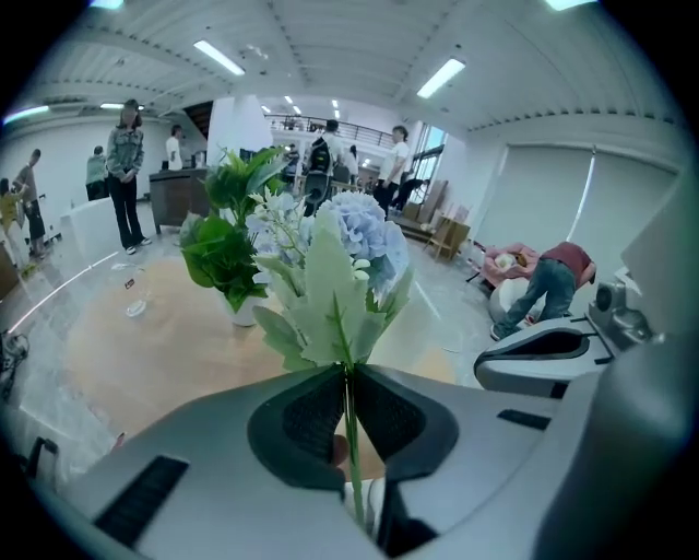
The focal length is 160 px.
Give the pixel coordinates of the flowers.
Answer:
[355, 235]

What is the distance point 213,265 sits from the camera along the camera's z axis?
0.232 meters

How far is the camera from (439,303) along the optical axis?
1478 mm

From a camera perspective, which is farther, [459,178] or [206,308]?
[459,178]

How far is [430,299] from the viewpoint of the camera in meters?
1.504

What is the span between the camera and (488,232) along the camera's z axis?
248.9cm

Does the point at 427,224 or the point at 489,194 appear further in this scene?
the point at 427,224

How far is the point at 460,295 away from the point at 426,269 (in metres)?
0.575

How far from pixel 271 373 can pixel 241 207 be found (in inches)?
10.69

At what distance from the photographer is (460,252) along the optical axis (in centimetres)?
274.8

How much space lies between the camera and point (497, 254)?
5.842 ft

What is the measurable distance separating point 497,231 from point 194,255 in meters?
3.701

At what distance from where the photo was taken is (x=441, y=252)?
2.802 metres

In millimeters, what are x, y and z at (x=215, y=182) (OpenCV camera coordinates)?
(-192, -147, 181)

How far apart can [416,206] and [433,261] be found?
2.778 metres

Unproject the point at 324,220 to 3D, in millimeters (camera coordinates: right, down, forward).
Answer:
(-15, -42, 108)

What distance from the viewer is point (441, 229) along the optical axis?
259.1cm

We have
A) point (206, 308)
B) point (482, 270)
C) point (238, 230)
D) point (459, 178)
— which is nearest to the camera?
point (238, 230)
